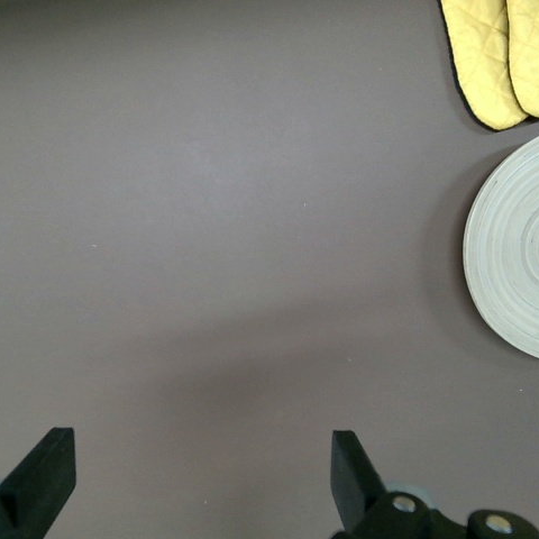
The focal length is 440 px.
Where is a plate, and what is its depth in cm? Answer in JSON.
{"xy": [527, 225], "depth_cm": 54.0}
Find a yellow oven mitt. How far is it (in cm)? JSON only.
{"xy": [477, 23], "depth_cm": 52.8}
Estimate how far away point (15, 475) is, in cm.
11.7
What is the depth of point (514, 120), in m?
0.529
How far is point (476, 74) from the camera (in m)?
0.531
